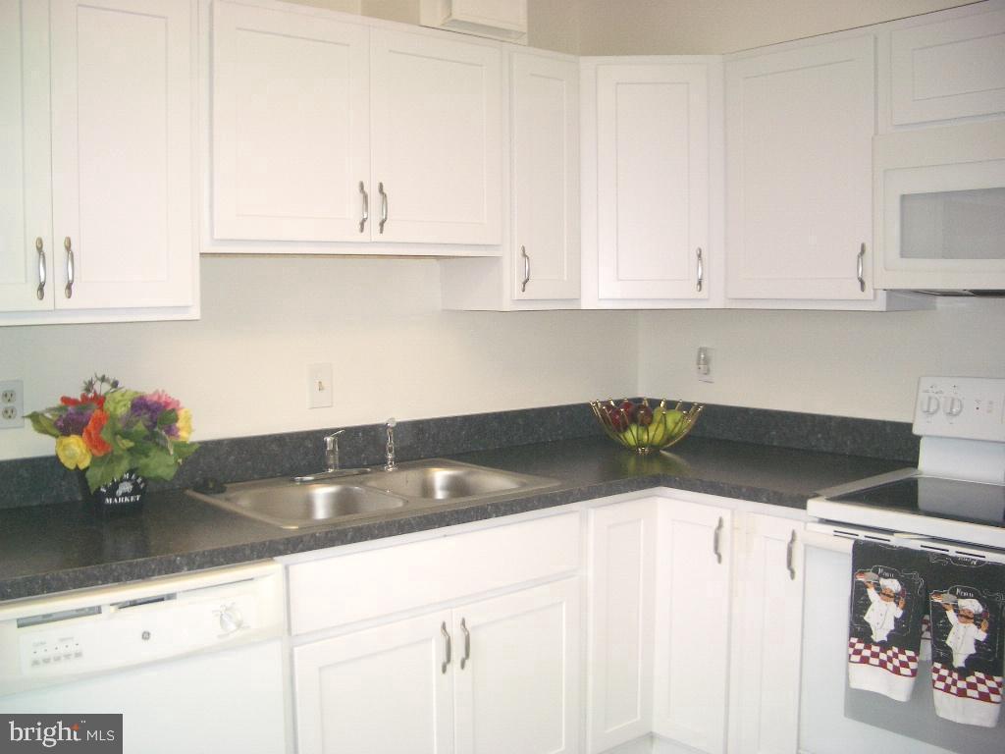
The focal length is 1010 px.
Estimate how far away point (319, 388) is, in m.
2.890
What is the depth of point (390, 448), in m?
2.925
